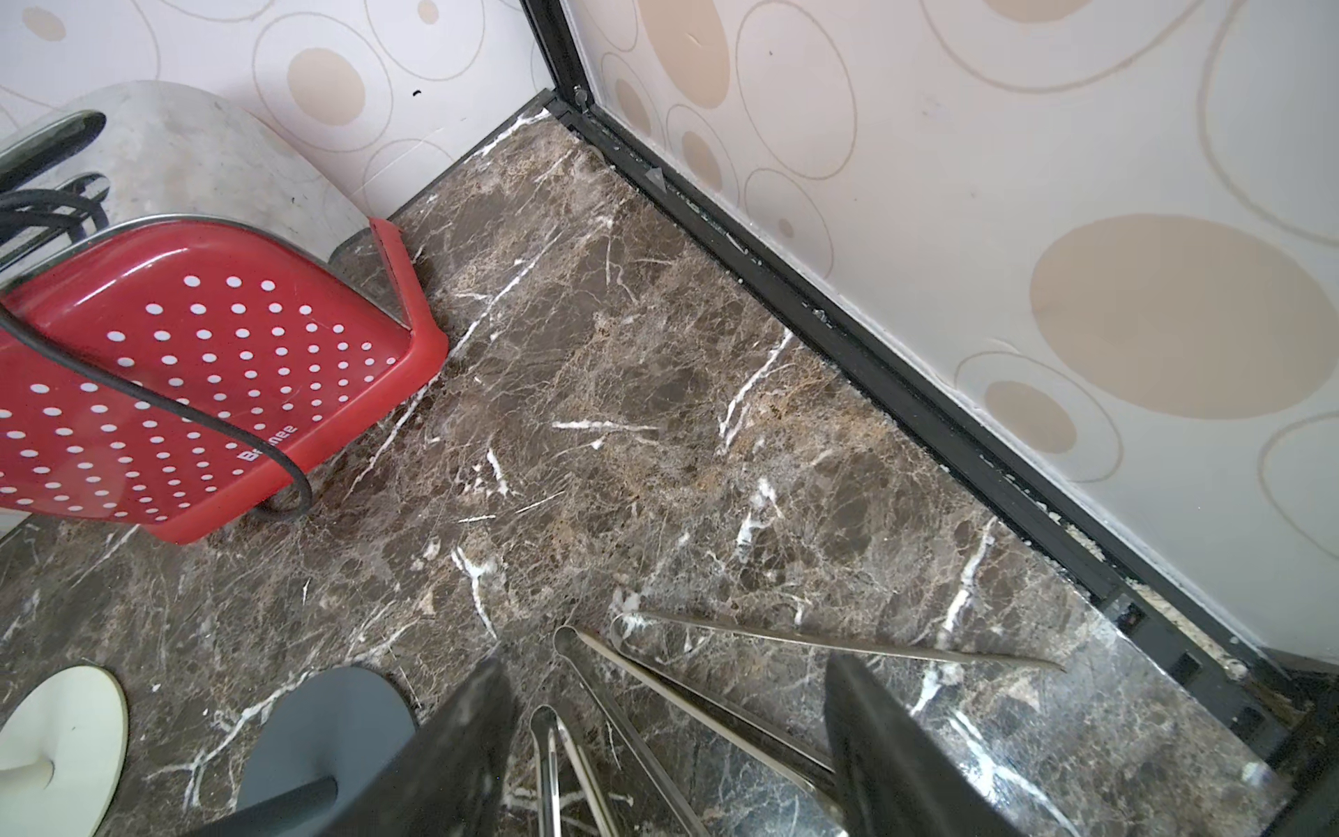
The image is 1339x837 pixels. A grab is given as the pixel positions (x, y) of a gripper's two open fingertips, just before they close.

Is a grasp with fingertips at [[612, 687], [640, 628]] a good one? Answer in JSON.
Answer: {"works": true}

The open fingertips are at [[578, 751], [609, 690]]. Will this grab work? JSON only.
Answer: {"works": false, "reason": "misses"}

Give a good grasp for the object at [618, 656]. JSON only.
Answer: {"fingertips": [[603, 672], [623, 629]]}

